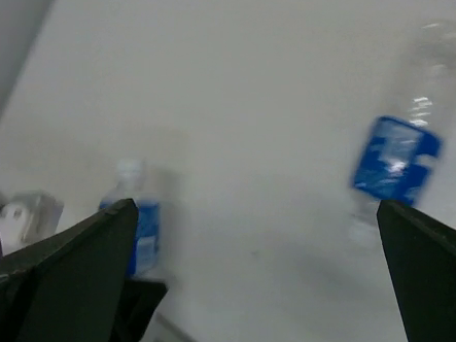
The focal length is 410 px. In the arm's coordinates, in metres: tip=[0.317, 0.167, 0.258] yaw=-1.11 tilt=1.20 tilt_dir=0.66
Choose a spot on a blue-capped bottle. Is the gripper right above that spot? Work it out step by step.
Blue-capped bottle: pixel (433, 79)
Going straight down, the gripper lands at: (391, 248)
Error right in the image ≈ 0.058 m
Error up in the image ≈ 0.159 m
Image right, in the arm's axes = (cos(yaw), sin(yaw)) = (cos(-1.11), sin(-1.11)) = (0.445, -0.896)
Image up, in the arm's axes = (-sin(yaw), cos(yaw)) = (0.896, 0.445)
Move = error right × image right + error up × image up = 0.058 × (0.445, -0.896) + 0.159 × (0.896, 0.445) = (0.168, 0.019) m
Goal = tip + move = (0.317, 0.167) + (0.168, 0.019) = (0.485, 0.186) m
Length of the move = √(0.168² + 0.019²) = 0.169 m
Lined up (within 0.02 m)? 0.169 ≥ 0.02, so no
